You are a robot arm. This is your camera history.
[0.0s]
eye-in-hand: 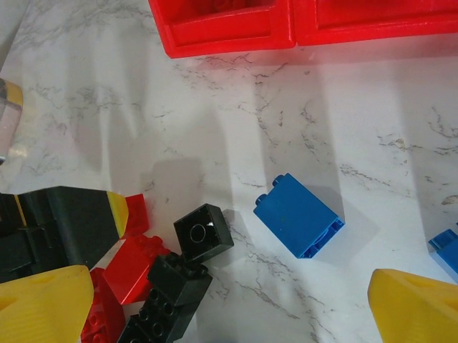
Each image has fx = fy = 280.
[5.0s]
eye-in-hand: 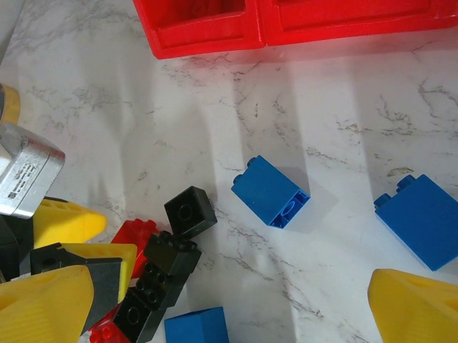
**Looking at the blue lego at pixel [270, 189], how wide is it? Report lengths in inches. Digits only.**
1.2

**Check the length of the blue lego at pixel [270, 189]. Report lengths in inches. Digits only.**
2.0

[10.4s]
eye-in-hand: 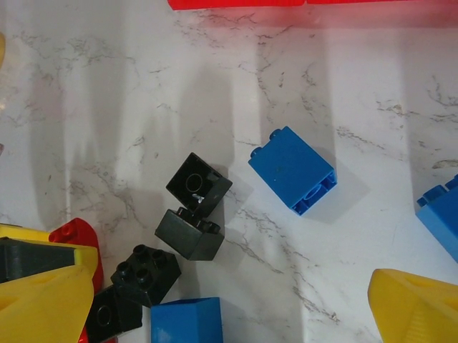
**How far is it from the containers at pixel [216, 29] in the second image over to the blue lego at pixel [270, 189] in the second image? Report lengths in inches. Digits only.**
5.7

